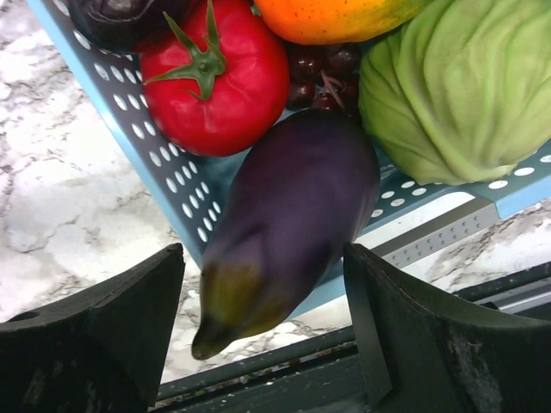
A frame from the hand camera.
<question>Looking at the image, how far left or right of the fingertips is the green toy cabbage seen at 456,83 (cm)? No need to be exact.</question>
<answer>Right by 8 centimeters.</answer>
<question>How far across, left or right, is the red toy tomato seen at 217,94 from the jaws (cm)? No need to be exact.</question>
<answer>Left by 2 centimeters.</answer>
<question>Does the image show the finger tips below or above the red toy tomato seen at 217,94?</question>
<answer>Below.</answer>
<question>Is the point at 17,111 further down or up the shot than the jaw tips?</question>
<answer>Up.</answer>
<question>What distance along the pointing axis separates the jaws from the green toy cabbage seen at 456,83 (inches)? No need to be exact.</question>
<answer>2 inches.</answer>
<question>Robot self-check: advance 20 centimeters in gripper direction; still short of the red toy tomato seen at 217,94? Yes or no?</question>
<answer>No.</answer>
